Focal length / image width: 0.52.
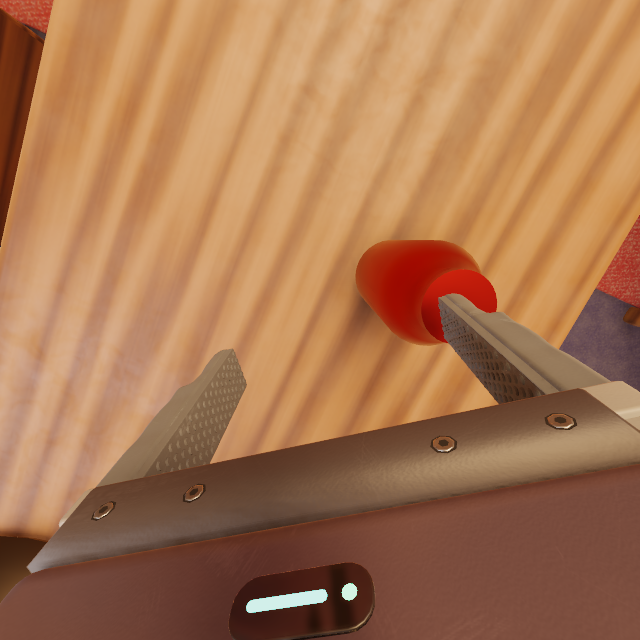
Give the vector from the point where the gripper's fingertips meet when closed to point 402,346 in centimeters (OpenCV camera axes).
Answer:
(8.4, 1.7, 20.5)

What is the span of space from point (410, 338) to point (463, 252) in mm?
68

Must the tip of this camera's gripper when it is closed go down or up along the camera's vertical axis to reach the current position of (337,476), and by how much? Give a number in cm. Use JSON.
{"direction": "down", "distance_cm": 1.6}

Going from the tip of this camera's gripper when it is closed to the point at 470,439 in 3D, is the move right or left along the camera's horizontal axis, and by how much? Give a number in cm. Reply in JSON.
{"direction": "right", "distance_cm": 1.8}

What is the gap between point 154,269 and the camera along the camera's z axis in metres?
0.36

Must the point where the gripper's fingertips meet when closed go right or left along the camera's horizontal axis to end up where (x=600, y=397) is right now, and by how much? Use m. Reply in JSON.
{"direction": "right", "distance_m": 0.053}

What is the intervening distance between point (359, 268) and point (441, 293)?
6.23 inches

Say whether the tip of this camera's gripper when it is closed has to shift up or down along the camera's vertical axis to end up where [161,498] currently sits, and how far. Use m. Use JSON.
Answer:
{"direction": "down", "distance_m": 0.024}

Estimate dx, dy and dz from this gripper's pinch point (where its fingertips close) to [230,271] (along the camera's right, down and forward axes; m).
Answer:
(-0.105, -0.064, 0.181)

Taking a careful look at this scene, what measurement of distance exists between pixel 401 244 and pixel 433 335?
0.09 metres

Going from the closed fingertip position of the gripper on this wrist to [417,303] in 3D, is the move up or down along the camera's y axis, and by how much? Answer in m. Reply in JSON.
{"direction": "up", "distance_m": 0.022}

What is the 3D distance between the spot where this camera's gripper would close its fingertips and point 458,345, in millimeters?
61

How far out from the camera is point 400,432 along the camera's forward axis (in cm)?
7.0

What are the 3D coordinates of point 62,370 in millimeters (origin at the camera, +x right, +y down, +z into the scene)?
(-290, 57, 387)

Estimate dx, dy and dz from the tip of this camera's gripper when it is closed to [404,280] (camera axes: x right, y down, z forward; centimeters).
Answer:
(4.5, -3.8, 3.6)

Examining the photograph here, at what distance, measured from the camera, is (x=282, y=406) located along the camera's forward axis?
403 millimetres

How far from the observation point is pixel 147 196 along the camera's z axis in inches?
13.67

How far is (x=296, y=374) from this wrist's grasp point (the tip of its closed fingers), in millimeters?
218

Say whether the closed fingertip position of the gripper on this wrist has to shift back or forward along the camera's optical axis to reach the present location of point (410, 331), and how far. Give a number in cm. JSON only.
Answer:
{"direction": "forward", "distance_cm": 4.5}

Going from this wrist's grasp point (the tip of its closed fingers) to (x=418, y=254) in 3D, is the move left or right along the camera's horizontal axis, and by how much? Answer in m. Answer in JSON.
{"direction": "right", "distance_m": 0.055}
